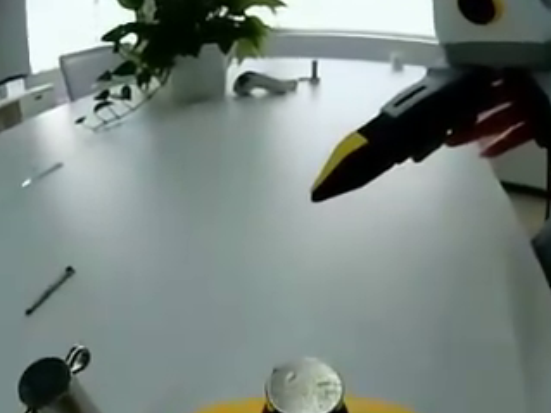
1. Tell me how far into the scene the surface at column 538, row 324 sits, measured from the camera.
Maybe 0.167m.
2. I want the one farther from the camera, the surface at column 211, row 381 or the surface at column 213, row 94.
I'd go with the surface at column 213, row 94.
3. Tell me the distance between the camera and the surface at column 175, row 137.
0.526m, roughly.
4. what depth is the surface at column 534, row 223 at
Approximately 1.730m.
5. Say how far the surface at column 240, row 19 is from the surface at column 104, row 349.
Best guess: 0.787m.
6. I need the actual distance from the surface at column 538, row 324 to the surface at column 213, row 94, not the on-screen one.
That's roughly 0.779m.
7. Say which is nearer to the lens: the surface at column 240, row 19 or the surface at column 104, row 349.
The surface at column 104, row 349 is the nearer one.
